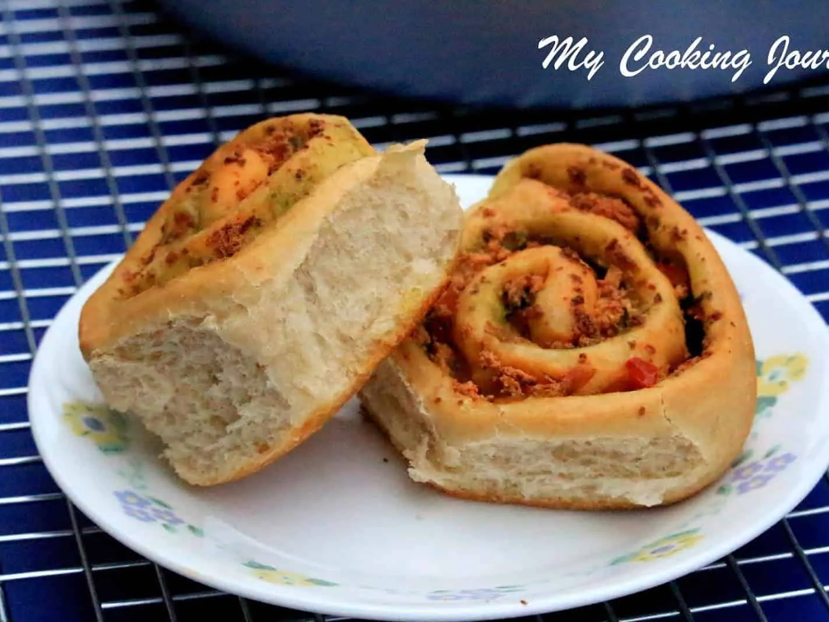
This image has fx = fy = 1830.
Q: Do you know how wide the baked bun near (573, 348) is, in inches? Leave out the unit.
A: 3.1
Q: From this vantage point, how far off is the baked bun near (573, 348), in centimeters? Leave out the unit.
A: 39.2
